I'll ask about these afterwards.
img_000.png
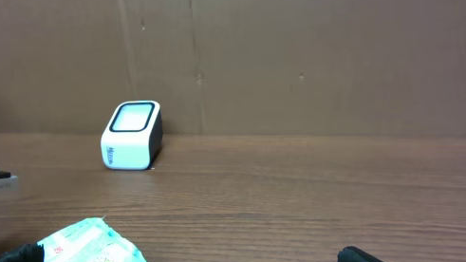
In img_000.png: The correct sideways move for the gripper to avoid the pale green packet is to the right.
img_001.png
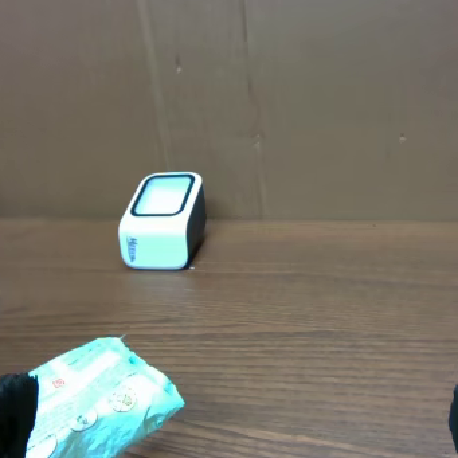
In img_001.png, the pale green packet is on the left.
